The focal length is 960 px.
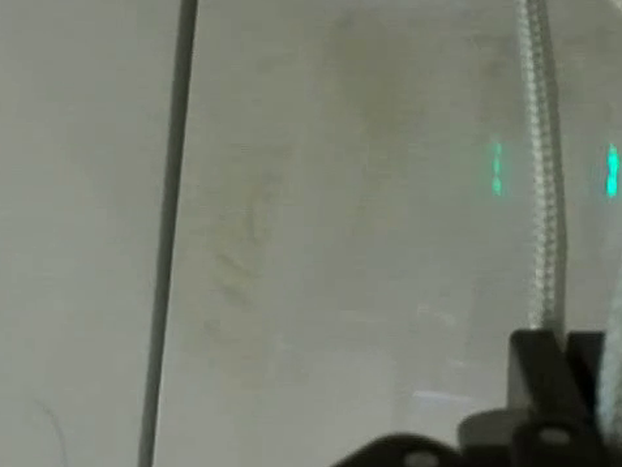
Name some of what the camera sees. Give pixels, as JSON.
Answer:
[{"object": "thin white string", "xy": [543, 128]}]

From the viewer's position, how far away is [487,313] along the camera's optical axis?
269mm

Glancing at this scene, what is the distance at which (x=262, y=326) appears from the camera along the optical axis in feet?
0.958

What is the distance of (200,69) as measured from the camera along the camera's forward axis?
0.313 meters

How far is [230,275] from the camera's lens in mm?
298

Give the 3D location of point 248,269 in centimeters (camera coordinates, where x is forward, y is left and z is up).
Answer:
(29.6, 1.9, -1.1)

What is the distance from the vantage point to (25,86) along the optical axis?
33.5 cm

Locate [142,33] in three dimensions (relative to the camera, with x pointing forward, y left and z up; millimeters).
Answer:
(324, 55, 66)

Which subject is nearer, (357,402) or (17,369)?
(357,402)

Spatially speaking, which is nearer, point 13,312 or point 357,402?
point 357,402

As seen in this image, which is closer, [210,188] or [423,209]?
[423,209]

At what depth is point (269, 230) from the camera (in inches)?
11.63

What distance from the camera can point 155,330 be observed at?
306 millimetres

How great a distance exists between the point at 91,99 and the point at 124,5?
0.109ft

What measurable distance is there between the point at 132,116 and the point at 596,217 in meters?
0.153

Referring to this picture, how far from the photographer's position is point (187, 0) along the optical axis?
1.051 ft

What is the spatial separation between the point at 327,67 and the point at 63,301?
0.114 meters

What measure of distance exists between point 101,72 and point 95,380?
101mm
